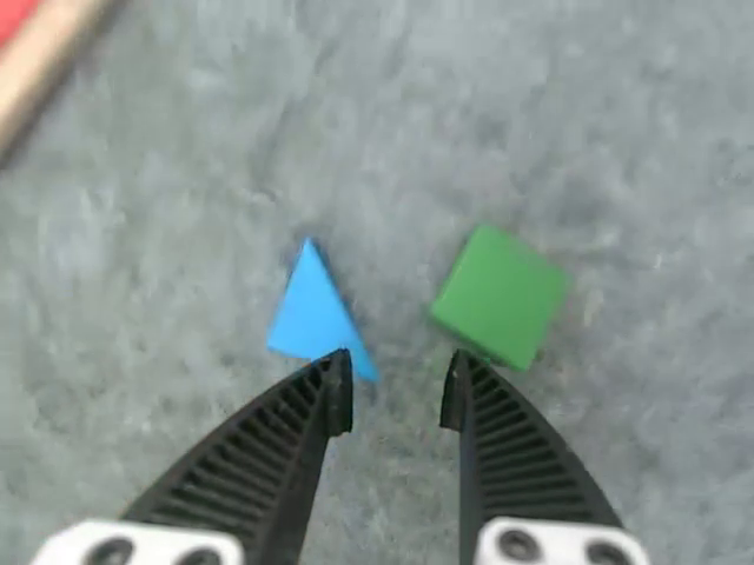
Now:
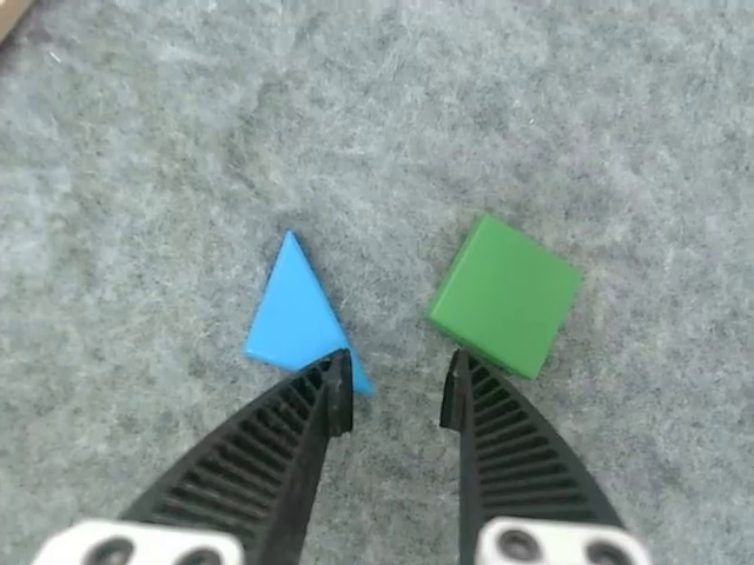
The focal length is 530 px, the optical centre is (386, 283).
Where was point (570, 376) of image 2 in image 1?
[560, 369]
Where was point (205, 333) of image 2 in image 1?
[232, 329]
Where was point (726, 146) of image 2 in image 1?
[716, 157]
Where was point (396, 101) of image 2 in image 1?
[403, 122]
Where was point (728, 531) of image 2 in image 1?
[707, 515]
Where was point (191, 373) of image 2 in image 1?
[221, 363]
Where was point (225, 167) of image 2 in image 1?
[250, 182]
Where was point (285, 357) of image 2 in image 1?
[300, 351]
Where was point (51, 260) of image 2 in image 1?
[104, 266]
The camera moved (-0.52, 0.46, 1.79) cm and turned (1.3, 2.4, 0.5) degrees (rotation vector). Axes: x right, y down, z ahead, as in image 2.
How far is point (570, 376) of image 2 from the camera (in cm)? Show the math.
Match in image 1: (560, 369)
Lens distortion: small
Without the rotation = (560, 369) rotated by (-1.3, -2.4, -0.5) degrees = (537, 379)
Disparity in x = 537 - 570 = -33 px
Pixels from centre = 537 - 386 = 151 px
Depth = (focal length * move right - pixels from centre * move ahead) / disparity = (530 * (-0.52) - 151 * 1.79) / (-33) = (-275.6 - 270.29) / (-33) = -545.89 / (-33) = 16.5 cm
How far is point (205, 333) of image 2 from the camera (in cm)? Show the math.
Match in image 1: (232, 329)
Lens distortion: small
Without the rotation = (232, 329) rotated by (-1.3, -2.4, -0.5) degrees = (208, 343)
Disparity in y = 343 - 333 = 10 px
Pixels from centre = 343 - 283 = 60 px
Depth = (focal length * move down - pixels from centre * move ahead) / disparity = (530 * 0.46 - 60 * 1.79) / 10 = (243.8 - 107.4) / 10 = 136.4 / 10 = 13.6 cm
